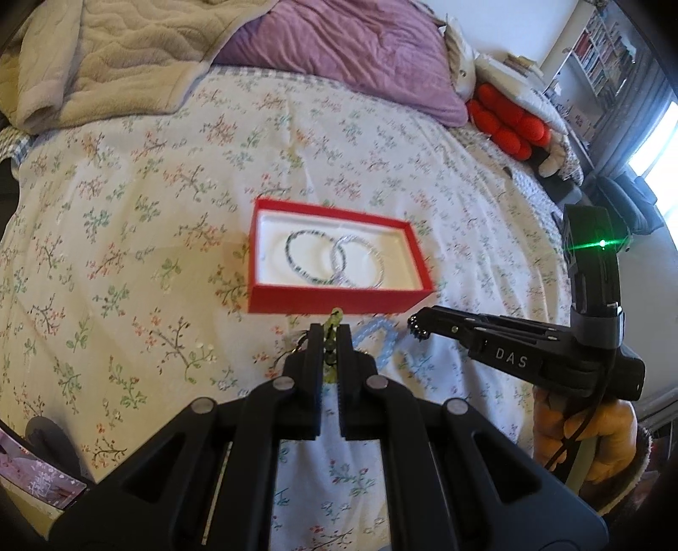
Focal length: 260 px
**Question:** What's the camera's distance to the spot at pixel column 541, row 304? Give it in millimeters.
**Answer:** Looks like 381 mm.

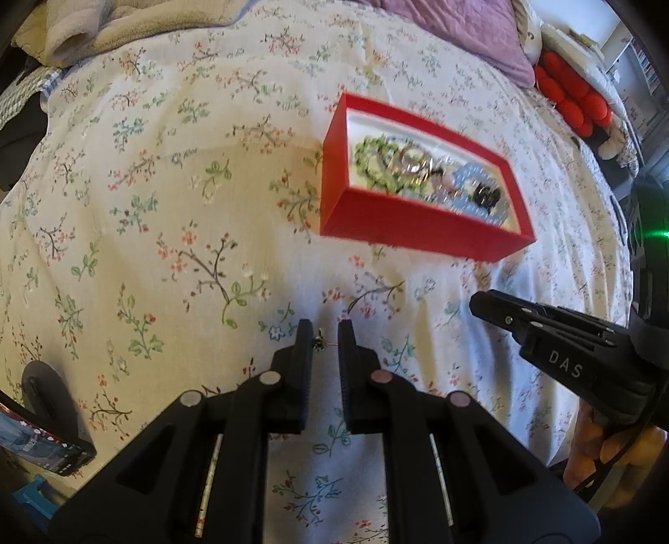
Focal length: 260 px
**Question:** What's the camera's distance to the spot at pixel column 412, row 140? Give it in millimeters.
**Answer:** Looks like 181 mm.

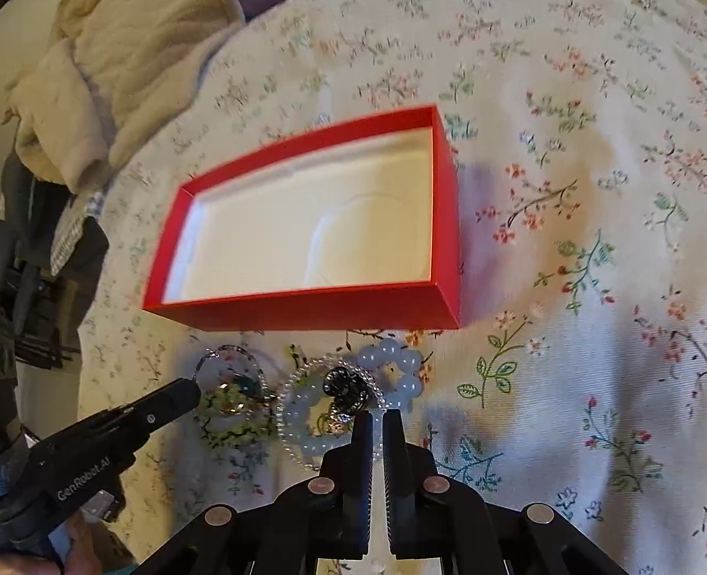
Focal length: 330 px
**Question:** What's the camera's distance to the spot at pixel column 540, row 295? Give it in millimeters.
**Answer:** Looks like 135 mm.

